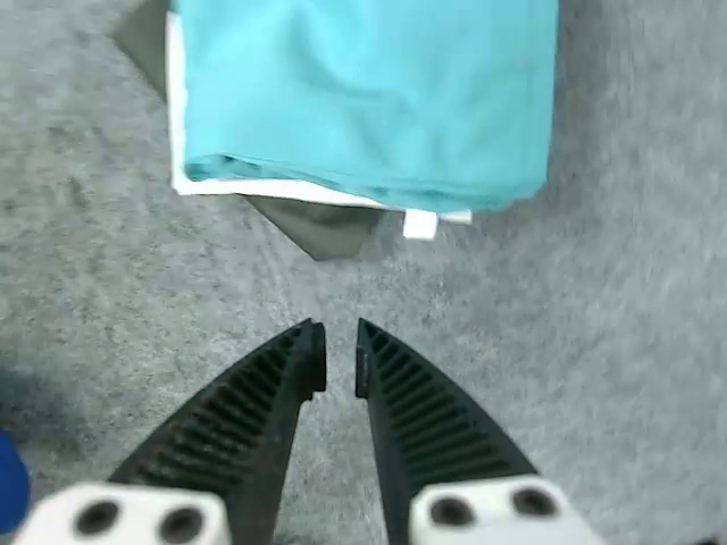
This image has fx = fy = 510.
How far away does the point at (648, 241) sit from the point where this was shot? Roughly is fine. Spell it out. Answer: Eleven inches.
please estimate depth for the teal shirt at (364, 90)
Roughly is fine. Spell it out. Answer: Eight inches.
Between the teal shirt at (364, 90) and the point at (415, 267), how far is it? Roughly is fine. Spell it out. Answer: Four inches.
Depth to the point at (329, 99), please. Roughly is fine. Spell it out. Answer: Eight inches.
